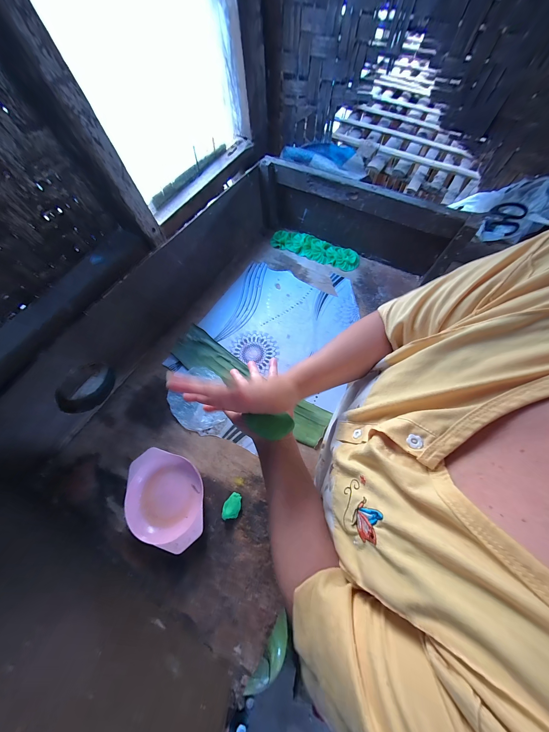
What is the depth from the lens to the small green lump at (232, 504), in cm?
44.7
